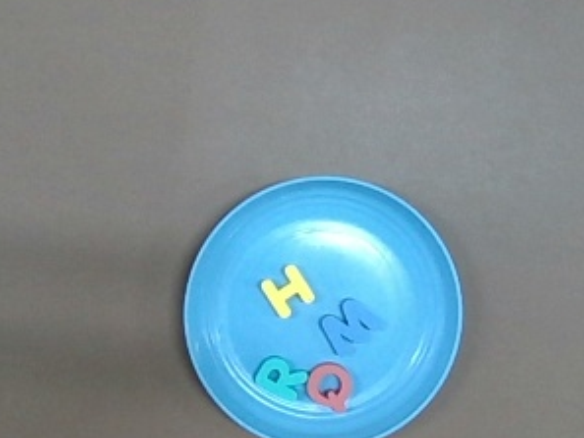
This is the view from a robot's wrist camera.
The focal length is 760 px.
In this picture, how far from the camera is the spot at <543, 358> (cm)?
approximately 57.0 cm
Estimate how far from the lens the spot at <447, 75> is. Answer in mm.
approximately 559 mm
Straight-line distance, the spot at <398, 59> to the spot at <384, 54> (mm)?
approximately 11 mm
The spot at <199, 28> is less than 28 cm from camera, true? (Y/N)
N
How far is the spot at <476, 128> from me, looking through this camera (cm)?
approximately 56.1 cm
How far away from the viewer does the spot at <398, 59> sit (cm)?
approximately 55.7 cm
